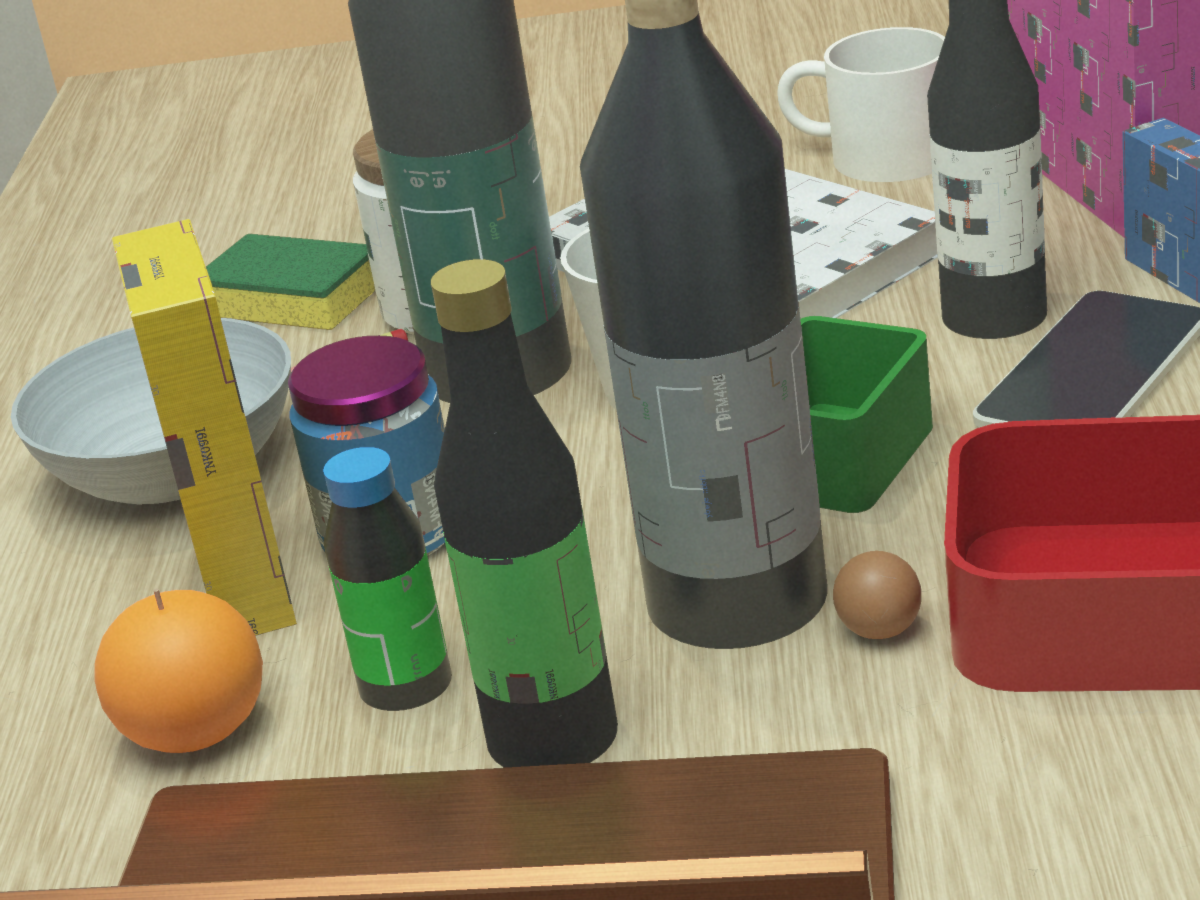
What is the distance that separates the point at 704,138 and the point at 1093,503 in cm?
29.3

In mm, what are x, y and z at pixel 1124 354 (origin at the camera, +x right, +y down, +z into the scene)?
(284, -52, 1221)

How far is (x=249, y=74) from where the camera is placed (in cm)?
181.2

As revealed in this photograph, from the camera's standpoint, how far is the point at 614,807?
3.106 feet

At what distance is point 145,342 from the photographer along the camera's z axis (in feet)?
3.369

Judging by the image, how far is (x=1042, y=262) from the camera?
49.83 inches

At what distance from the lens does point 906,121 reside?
1.449 meters

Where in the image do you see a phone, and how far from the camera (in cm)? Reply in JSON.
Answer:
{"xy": [1094, 361], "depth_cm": 121.9}

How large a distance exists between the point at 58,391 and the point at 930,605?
525 mm

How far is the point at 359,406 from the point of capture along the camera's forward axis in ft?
3.612

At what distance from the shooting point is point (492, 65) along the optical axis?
3.916ft

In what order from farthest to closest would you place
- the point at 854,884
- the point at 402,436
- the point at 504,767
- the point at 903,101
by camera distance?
the point at 903,101 > the point at 402,436 > the point at 504,767 > the point at 854,884

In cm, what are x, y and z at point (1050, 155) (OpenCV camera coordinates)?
(28.6, -18.7, 142.8)

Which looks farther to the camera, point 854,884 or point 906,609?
point 906,609

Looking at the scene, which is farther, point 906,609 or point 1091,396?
point 1091,396

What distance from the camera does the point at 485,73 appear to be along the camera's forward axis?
1.192 m

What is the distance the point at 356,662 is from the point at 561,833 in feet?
0.510

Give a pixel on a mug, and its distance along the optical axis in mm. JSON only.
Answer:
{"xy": [873, 104], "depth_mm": 1446}

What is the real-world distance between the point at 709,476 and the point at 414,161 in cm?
30.6
